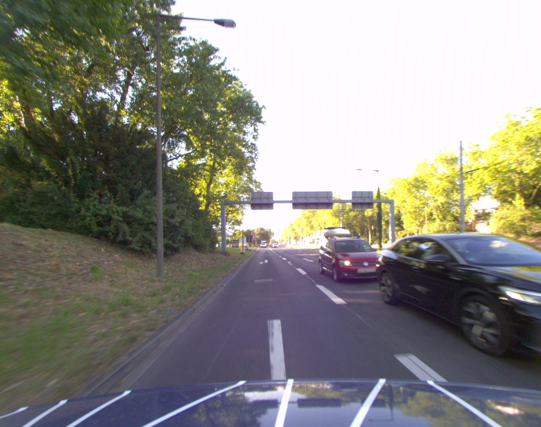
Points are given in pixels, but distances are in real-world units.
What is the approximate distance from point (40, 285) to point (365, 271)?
8827 mm

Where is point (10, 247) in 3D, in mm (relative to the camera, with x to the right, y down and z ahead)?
(-6957, 962, 7865)

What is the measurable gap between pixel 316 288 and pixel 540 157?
4495cm

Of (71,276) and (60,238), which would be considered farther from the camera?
(60,238)

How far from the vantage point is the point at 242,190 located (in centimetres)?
4298

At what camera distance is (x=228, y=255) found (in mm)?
28433

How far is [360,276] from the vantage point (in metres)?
8.55

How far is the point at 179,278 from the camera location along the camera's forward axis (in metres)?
11.3

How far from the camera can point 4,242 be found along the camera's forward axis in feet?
26.4

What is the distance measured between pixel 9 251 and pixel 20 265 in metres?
0.88

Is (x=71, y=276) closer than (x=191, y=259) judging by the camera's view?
Yes

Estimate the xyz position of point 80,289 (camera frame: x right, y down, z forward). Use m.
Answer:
(-4.94, 2.02, 7.37)

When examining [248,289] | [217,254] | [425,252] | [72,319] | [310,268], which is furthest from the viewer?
[217,254]

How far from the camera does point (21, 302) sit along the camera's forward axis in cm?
580

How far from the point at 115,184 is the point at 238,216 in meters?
37.2

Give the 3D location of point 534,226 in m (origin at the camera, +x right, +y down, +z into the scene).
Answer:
(39.69, 1.86, 37.58)

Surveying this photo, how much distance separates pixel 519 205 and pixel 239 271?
158 feet

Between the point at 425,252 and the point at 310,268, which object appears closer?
the point at 425,252

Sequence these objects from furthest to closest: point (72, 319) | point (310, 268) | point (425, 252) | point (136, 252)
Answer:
point (310, 268)
point (136, 252)
point (72, 319)
point (425, 252)

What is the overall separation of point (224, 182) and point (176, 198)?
28.3 m

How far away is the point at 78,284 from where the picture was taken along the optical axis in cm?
762

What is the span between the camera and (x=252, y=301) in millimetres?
7526

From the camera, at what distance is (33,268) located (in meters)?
7.32
